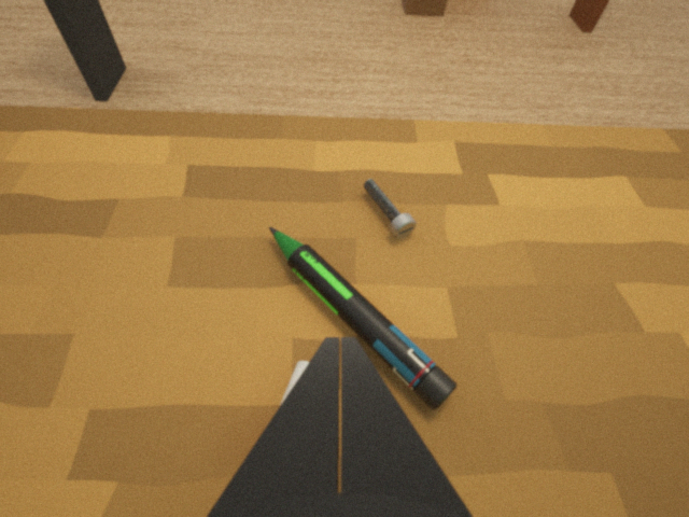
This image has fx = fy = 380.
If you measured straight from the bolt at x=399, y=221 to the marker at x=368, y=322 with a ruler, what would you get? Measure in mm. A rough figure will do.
Approximately 68 mm
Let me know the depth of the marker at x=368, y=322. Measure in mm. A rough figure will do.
Approximately 180 mm
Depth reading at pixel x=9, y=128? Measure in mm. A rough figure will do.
Approximately 268 mm
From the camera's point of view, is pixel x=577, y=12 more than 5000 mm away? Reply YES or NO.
NO
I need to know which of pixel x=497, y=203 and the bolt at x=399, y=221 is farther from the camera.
Pixel x=497, y=203
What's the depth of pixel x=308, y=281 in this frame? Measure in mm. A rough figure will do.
Approximately 198 mm
